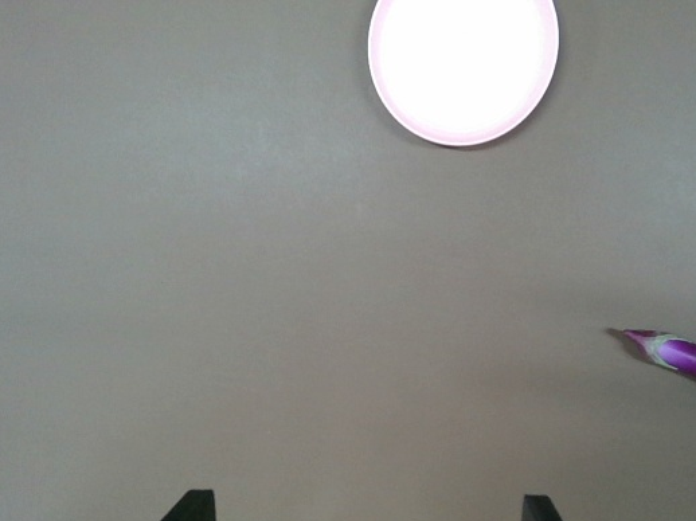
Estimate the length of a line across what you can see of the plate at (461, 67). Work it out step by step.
Real size ≈ 19.1 cm
Edges: (371, 73), (552, 73)
Size in the image = 552 − 371 = 181 px
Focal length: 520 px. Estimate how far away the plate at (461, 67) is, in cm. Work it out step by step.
Depth = focal length × real size / size in the image = 520 × 19.1 / 181 = 54.9 cm
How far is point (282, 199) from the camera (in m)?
0.614
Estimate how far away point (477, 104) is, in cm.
56.4
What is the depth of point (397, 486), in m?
0.687
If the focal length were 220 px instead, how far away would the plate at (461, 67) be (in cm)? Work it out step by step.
Depth = focal length × real size / size in the image = 220 × 19.1 / 181 = 23.2 cm
